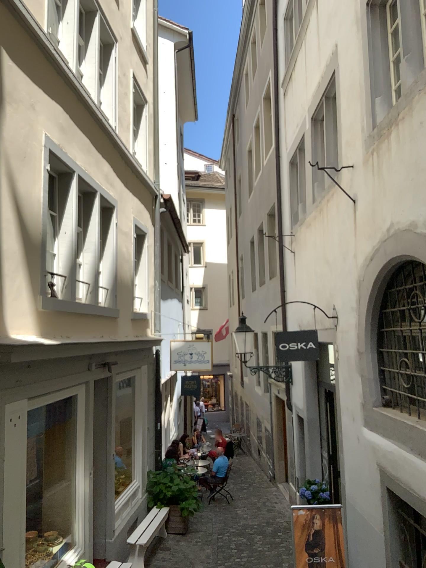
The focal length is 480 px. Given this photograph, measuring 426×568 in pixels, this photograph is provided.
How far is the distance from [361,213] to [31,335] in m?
3.47

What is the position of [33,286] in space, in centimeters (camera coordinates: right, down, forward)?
(-169, 4, 447)

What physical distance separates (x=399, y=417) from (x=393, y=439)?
0.25 m

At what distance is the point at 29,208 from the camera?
4.43 meters

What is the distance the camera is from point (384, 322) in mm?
4793

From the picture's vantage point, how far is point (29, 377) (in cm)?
434

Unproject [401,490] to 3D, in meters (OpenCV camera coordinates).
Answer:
(1.76, 1.96, 4.48)

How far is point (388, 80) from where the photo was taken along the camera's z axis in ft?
14.4

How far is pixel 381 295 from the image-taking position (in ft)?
15.7

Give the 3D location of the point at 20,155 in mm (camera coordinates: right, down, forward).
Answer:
(-1760, -1153, 4328)

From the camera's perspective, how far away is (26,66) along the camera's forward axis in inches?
190

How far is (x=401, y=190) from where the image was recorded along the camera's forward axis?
4.11m

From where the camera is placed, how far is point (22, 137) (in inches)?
173

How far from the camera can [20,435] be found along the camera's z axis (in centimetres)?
407
